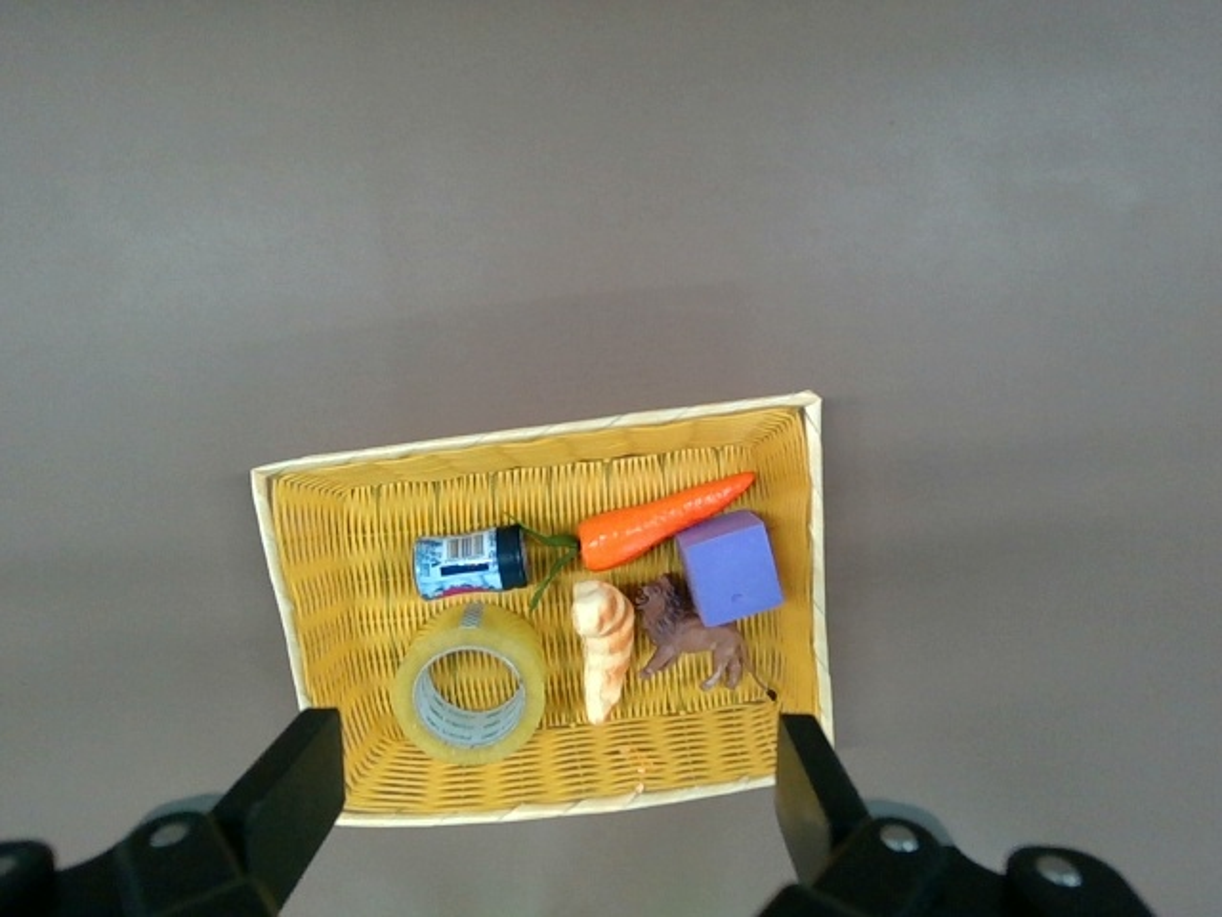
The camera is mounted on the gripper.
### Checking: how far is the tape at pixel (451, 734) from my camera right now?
563 millimeters

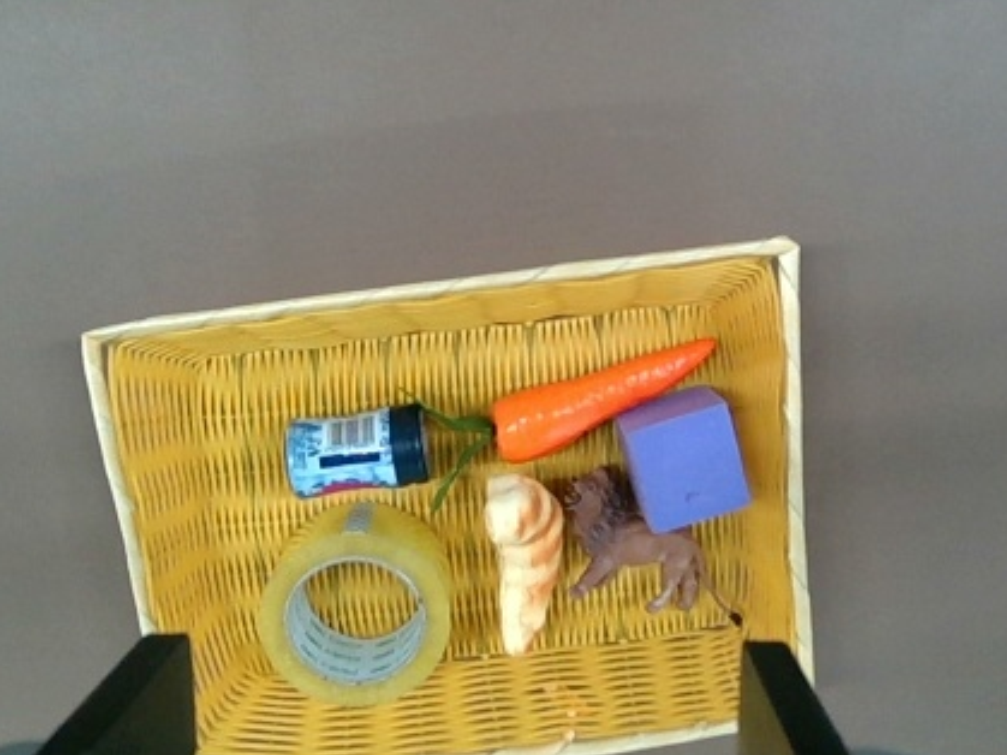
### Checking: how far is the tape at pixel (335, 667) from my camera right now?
562 millimeters

